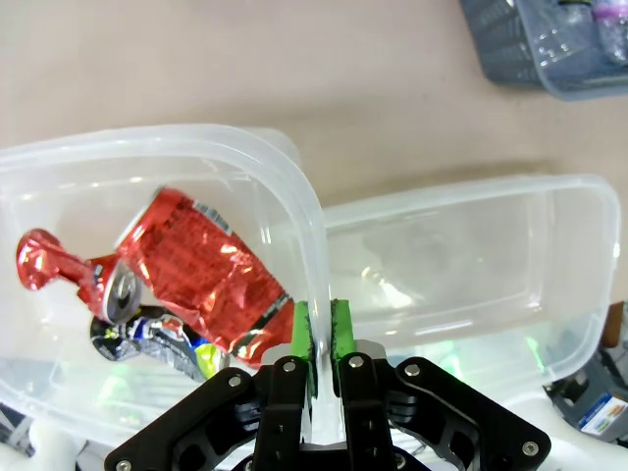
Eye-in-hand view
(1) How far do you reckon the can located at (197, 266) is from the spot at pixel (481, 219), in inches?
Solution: Roughly 10.9 inches in a straight line.
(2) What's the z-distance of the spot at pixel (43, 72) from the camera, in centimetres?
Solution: Roughly 30.4 centimetres.
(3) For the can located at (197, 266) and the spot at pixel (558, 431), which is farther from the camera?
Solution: It would be the spot at pixel (558, 431).
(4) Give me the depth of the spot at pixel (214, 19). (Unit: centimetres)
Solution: Looks like 28.2 centimetres.
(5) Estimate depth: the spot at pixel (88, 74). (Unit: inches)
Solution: It's about 12.0 inches away.
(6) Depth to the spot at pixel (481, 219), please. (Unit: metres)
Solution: 0.337 metres, roughly.
